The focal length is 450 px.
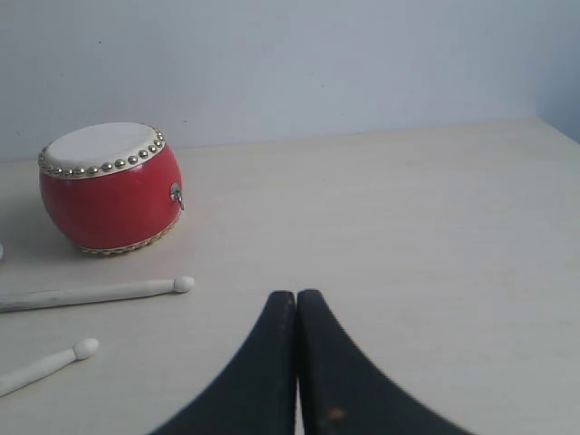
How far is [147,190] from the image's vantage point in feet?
1.468

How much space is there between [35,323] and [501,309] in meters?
0.398

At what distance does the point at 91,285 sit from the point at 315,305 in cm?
38.8

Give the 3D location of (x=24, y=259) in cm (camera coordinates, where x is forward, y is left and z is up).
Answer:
(47.5, 27.7, -6.3)

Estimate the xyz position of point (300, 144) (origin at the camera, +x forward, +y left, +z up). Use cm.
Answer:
(69.0, -1.9, 8.6)

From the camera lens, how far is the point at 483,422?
0.960 ft

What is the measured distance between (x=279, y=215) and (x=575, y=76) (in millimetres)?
509

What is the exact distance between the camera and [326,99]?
67.8cm

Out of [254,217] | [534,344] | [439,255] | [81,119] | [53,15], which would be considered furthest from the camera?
[81,119]

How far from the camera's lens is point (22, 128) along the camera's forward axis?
0.685m

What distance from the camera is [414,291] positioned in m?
0.398

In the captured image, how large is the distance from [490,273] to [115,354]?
13.08 inches

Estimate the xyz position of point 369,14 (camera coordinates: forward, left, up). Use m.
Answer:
(0.615, -0.111, 0.255)

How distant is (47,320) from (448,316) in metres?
0.344

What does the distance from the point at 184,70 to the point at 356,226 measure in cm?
34.9

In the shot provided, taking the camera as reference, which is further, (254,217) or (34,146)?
(34,146)

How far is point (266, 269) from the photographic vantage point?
43.6 cm

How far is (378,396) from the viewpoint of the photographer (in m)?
0.070

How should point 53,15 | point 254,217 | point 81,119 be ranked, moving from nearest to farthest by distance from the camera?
point 254,217, point 53,15, point 81,119

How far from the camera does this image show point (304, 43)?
2.074ft

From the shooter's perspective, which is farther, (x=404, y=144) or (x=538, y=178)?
(x=404, y=144)

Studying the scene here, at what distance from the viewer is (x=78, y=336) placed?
37.8cm
